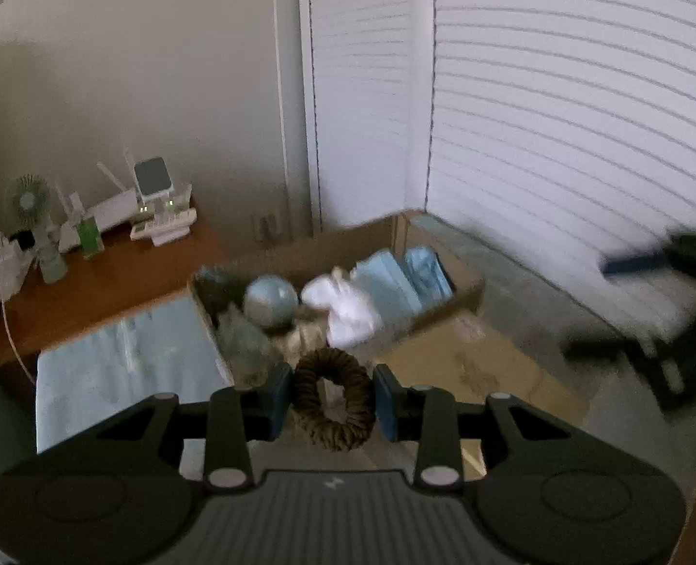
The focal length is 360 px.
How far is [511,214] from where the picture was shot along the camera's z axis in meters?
0.434

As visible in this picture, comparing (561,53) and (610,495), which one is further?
(561,53)

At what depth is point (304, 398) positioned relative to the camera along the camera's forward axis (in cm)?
13.6

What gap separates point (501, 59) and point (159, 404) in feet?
1.534

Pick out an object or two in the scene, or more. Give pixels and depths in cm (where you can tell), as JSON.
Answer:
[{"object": "white soft toy", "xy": [345, 307], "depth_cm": 27.2}, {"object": "grey-blue ball", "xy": [271, 300], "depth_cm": 30.0}, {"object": "cardboard box", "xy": [464, 290]}, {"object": "dark brown braided ring", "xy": [335, 404]}]

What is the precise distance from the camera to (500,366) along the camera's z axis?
0.226 metres

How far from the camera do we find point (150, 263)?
54.7cm

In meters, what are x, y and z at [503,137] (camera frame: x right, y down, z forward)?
(0.197, -0.182, 0.399)

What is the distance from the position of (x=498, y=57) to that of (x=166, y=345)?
0.497 m

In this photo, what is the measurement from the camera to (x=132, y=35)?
0.554 meters

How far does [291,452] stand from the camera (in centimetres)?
24.0

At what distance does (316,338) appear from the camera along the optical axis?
0.862ft

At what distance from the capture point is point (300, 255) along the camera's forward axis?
343mm

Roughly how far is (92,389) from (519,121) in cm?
54.9

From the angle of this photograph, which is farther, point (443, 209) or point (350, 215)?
point (350, 215)

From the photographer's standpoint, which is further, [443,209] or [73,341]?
[443,209]

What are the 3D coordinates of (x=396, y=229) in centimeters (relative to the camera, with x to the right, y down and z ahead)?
(5.3, -5.8, 38.7)

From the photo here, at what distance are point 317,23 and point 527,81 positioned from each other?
22.41 inches
